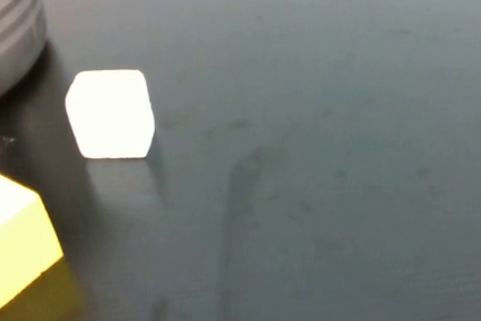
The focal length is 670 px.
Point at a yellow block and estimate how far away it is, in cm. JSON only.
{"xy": [2, 235], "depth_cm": 29.0}
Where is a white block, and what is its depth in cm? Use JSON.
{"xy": [111, 113], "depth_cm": 36.1}
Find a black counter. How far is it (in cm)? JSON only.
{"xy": [403, 130], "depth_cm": 39.2}
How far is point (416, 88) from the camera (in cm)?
42.4
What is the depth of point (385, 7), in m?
0.510
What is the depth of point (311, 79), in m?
0.436
